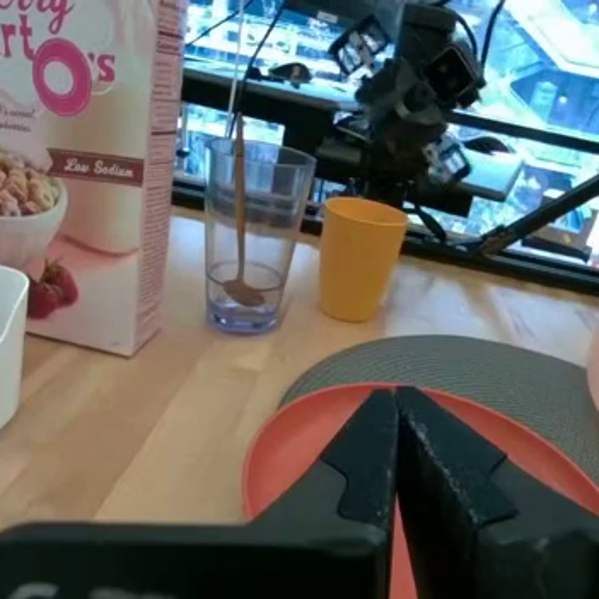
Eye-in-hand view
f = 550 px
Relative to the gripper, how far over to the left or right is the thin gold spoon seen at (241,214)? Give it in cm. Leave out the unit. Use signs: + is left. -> +8.4
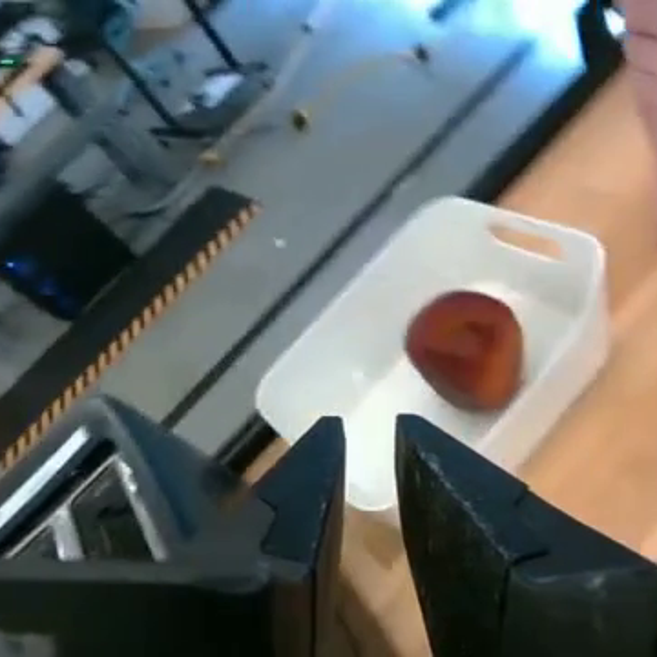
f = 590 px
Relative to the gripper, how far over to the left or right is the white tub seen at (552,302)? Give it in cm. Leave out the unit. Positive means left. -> -14.9
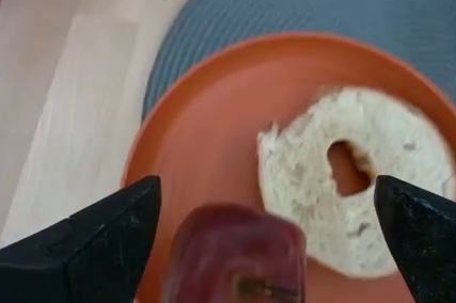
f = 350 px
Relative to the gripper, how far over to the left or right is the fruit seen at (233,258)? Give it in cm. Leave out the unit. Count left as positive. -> +1.0
